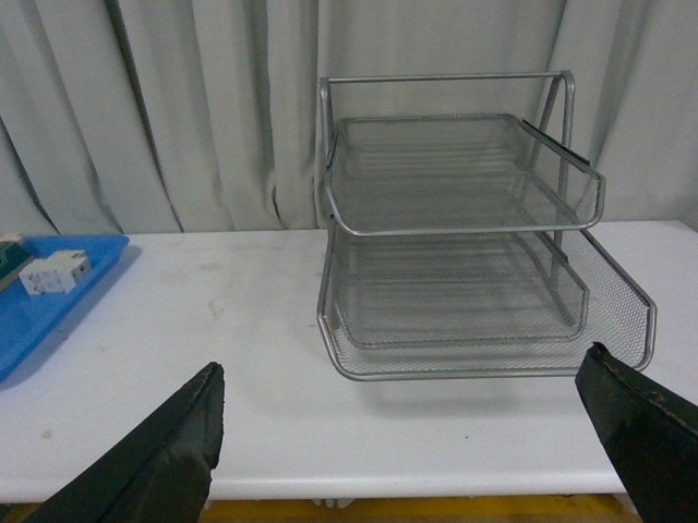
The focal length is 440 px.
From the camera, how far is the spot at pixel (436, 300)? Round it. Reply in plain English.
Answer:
Relative to the camera, the spot at pixel (436, 300) sits at a depth of 0.57 m.
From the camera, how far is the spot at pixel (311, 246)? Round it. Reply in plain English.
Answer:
Relative to the camera, the spot at pixel (311, 246) sits at a depth of 0.71 m.
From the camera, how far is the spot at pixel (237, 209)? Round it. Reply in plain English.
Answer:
Relative to the camera, the spot at pixel (237, 209) sits at a depth of 0.71 m.
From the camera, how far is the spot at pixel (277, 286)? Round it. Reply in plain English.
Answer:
Relative to the camera, the spot at pixel (277, 286) sits at a depth of 0.61 m.
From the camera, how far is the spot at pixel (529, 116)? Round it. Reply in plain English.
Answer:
Relative to the camera, the spot at pixel (529, 116) sits at a depth of 0.64 m.
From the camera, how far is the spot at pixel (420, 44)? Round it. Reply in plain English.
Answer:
Relative to the camera, the spot at pixel (420, 44) sits at a depth of 0.59 m.
